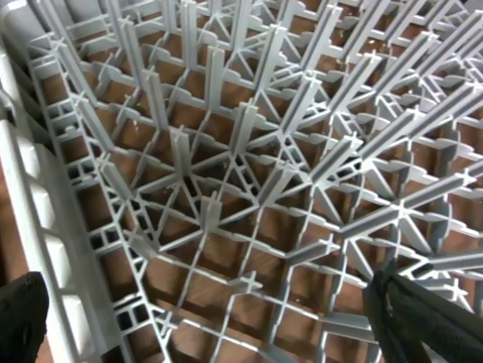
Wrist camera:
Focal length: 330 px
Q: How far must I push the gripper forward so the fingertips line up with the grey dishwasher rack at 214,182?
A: 18.5 cm
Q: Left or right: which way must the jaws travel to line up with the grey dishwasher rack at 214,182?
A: right
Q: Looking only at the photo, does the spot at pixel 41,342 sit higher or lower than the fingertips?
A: lower
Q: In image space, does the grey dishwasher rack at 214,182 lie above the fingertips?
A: yes
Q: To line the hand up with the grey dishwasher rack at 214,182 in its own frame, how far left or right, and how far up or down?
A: 1.0 cm to the right, then 4.8 cm down
